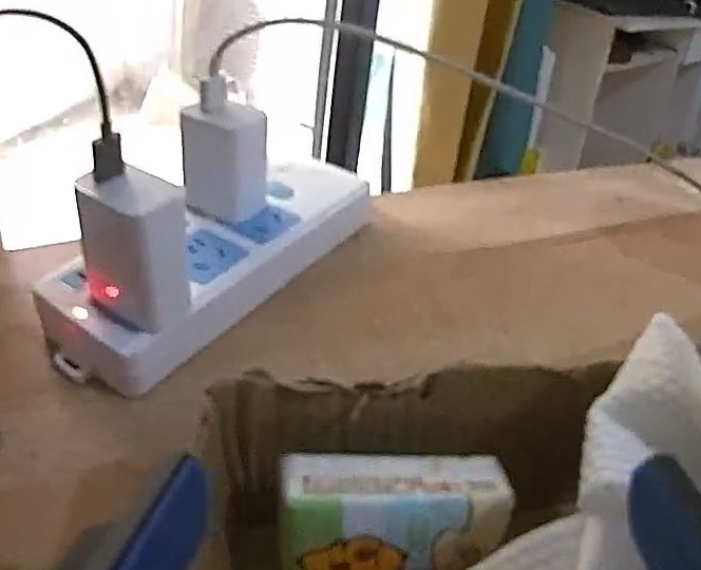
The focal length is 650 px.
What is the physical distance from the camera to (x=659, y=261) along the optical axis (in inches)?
15.03

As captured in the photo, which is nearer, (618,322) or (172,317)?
(172,317)

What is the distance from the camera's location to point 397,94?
3.630ft

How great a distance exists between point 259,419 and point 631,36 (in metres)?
1.475

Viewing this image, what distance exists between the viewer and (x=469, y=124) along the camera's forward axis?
3.404ft

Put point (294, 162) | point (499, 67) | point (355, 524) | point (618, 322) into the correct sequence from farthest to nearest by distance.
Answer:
point (499, 67), point (294, 162), point (618, 322), point (355, 524)

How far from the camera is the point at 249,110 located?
0.312 metres

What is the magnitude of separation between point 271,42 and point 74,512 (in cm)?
144.5

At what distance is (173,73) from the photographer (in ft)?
5.992

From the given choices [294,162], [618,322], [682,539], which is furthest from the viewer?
[294,162]

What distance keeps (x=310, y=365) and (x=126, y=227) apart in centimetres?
10.6

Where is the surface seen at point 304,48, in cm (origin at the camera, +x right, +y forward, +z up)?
(-10.5, 132.4, 50.6)

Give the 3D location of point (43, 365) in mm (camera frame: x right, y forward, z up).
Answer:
(-140, 270, -36)

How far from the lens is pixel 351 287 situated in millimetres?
339

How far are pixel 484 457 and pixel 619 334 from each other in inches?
6.79

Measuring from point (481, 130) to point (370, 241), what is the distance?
751mm

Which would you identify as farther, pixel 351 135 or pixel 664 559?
pixel 351 135

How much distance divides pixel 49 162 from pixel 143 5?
543 mm

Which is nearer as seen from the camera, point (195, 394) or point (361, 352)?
point (195, 394)

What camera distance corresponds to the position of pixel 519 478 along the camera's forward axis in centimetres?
21.6

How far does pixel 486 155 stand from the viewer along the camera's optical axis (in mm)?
1155

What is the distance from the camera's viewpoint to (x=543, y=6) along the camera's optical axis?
1031 mm

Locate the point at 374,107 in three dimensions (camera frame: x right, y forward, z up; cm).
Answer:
(4.6, 132.5, 37.2)
